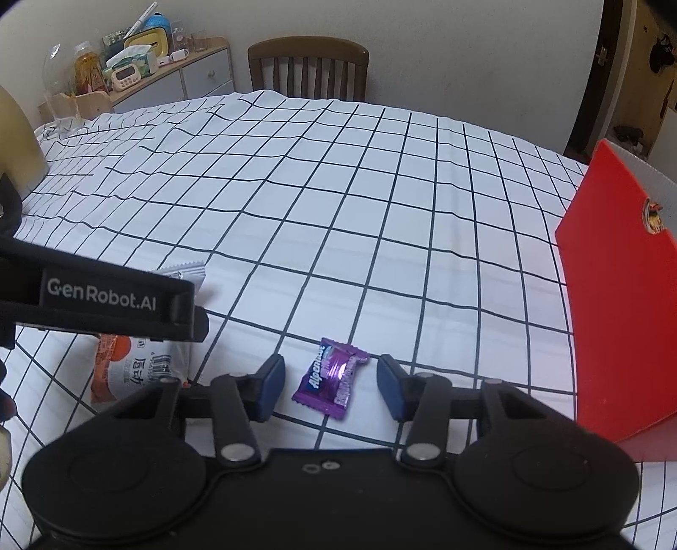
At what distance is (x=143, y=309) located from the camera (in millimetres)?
85

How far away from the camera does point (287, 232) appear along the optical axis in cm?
21.4

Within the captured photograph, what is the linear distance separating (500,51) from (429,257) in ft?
2.993

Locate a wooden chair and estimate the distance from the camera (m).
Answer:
(307, 47), 0.729 m

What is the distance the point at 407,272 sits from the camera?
0.629ft

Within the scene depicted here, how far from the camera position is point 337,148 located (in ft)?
0.947

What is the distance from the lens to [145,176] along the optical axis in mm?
274

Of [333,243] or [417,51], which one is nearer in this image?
[333,243]

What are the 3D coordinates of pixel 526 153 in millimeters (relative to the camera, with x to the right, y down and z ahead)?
(239, -167, 309)

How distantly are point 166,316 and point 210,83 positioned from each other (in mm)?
975

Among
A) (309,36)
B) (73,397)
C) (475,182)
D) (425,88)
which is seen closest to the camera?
(73,397)

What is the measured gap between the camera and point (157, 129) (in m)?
0.348

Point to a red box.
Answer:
[618,305]

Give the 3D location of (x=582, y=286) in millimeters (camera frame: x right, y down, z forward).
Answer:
(166, -2, 161)

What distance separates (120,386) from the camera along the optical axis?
11.8cm

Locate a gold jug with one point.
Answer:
(17, 140)

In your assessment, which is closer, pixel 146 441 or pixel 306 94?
pixel 146 441

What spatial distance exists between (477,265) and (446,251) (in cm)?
2.3

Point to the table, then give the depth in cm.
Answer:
(339, 191), 24.4 cm

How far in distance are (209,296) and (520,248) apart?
8.69 inches

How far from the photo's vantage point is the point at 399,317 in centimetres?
17.2

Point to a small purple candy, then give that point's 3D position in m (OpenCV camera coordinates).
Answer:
[332, 377], at (0.000, 0.041, 0.142)

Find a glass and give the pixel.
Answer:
[64, 106]
